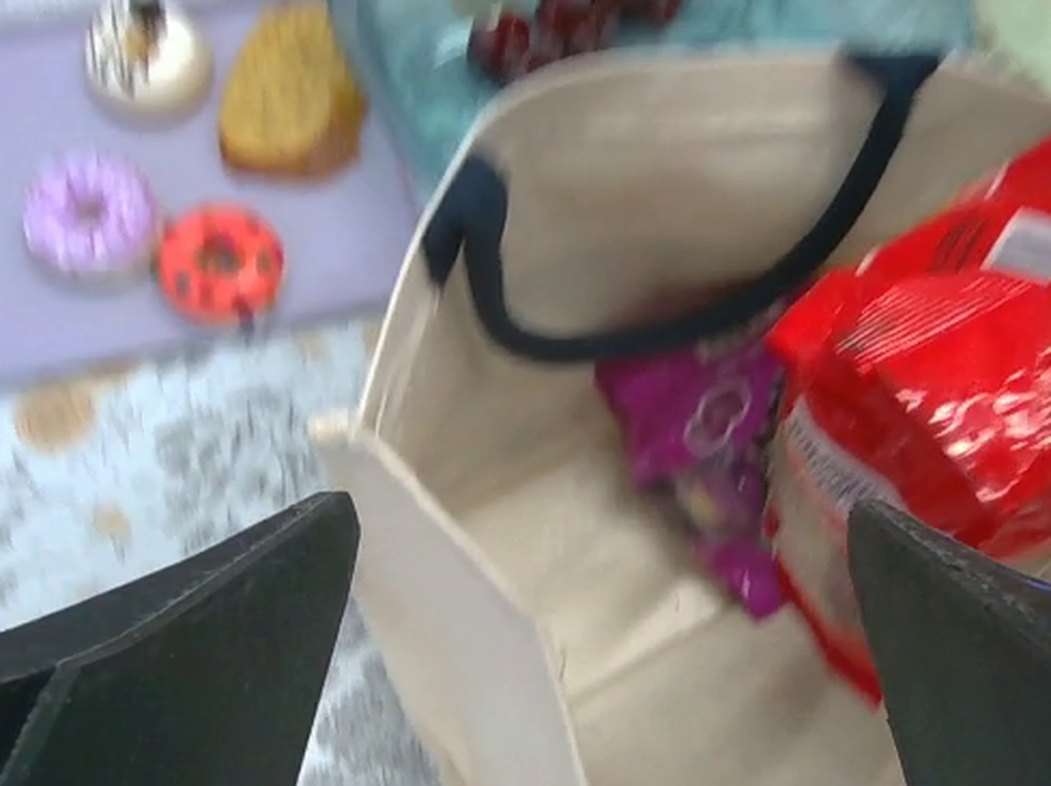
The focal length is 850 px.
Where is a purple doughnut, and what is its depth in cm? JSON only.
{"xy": [91, 215], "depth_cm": 44.6}
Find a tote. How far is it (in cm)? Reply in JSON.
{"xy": [663, 746], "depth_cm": 45.2}
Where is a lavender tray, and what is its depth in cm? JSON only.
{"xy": [13, 106], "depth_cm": 48.4}
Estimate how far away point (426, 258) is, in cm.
24.5
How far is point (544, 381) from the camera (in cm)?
41.2
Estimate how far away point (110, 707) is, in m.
0.078
